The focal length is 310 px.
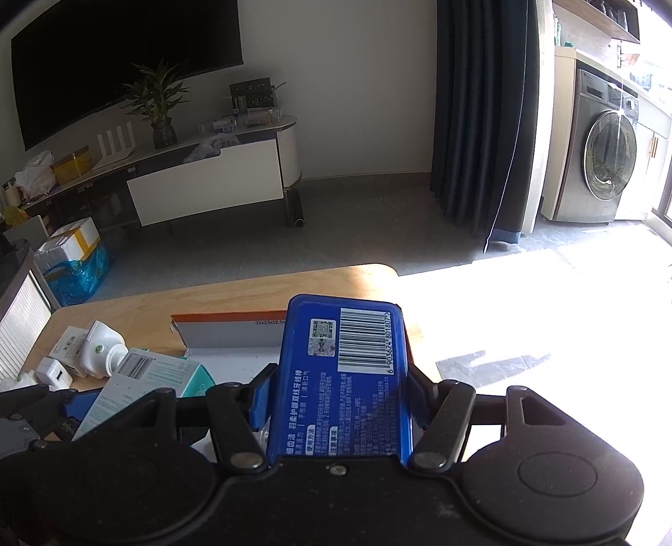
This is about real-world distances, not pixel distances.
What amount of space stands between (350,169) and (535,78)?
1.008m

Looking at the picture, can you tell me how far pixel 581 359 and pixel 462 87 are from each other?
1.026m

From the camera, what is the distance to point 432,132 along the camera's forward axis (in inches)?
53.89

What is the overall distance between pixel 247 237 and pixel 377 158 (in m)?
0.759

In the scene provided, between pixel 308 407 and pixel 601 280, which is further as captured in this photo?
pixel 601 280

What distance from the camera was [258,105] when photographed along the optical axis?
1.165 m

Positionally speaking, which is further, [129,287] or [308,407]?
[129,287]

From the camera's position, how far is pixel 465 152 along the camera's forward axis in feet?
3.472

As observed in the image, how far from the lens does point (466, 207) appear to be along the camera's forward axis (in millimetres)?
1167

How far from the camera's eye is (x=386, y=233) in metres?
1.227

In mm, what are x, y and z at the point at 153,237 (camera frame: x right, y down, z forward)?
(-920, -286, 1348)

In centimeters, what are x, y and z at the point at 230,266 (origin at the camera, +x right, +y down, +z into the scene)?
(-40.0, -10.7, 111.7)

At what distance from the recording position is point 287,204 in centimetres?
127.2

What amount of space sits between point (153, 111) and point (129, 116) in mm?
277

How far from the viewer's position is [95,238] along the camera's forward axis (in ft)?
3.526

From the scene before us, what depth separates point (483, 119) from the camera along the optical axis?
0.928 m

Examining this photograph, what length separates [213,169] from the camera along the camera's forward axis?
0.973 meters

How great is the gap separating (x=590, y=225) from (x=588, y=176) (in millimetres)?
342

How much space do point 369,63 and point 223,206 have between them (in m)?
0.918

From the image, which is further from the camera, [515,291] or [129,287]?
[129,287]

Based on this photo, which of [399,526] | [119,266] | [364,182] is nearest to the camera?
[399,526]

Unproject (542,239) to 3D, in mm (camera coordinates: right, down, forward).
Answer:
(906, -245, 1157)

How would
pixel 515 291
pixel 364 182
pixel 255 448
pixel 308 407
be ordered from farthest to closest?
pixel 364 182
pixel 515 291
pixel 308 407
pixel 255 448
